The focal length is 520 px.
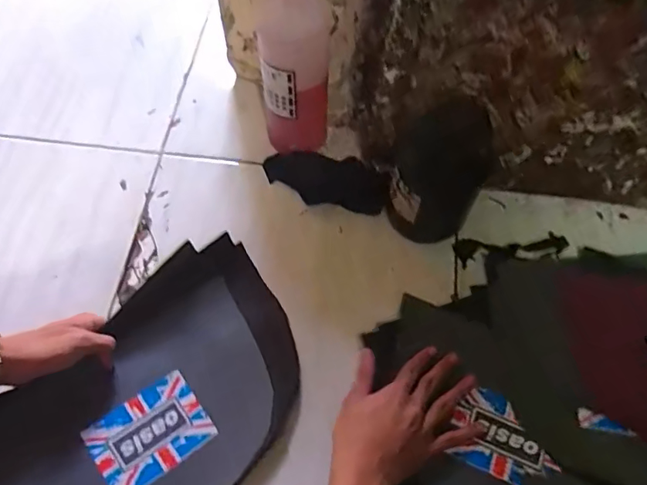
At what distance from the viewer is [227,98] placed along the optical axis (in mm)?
745

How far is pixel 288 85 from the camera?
584 mm

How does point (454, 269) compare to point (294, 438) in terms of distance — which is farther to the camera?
point (454, 269)

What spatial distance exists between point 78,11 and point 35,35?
8.1 centimetres

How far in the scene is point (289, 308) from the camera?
1.952ft

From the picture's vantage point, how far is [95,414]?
0.539 metres

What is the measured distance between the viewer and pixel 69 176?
687 mm

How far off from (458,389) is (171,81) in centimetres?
58.2

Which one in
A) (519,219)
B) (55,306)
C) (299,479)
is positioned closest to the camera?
(299,479)

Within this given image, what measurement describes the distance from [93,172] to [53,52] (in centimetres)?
28.4

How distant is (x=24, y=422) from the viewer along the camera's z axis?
20.23 inches

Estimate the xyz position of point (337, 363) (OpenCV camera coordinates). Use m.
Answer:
(0.014, 0.134, 0.572)

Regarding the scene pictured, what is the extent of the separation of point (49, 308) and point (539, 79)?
1.919 ft

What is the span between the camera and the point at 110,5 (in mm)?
840

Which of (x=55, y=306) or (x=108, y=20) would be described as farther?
(x=108, y=20)

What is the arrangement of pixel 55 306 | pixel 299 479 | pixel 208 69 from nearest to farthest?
pixel 299 479, pixel 55 306, pixel 208 69

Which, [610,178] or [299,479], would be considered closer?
[299,479]

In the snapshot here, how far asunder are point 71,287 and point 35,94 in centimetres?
39.6

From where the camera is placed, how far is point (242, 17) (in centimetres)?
65.6

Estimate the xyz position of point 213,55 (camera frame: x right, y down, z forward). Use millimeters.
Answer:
(-169, -287, 782)

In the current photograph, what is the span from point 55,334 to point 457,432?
1.355 feet

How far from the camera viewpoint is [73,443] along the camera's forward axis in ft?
1.698

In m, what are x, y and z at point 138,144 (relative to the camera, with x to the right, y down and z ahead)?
(-0.263, -0.139, 0.718)
